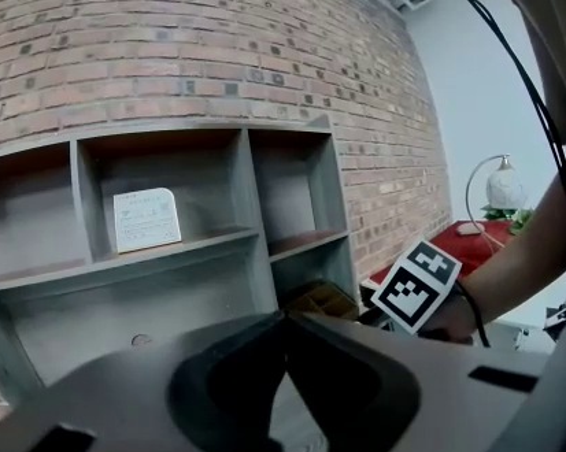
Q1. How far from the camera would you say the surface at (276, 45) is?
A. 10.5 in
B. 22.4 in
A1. B. 22.4 in

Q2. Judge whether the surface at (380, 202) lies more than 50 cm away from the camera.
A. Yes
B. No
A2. A. Yes

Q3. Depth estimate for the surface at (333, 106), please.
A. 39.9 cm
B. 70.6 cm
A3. B. 70.6 cm

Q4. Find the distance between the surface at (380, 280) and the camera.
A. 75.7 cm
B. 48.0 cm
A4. A. 75.7 cm

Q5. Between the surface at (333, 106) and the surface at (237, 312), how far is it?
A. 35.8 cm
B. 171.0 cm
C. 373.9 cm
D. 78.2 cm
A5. D. 78.2 cm

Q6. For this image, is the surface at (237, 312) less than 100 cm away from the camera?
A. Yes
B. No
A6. A. Yes

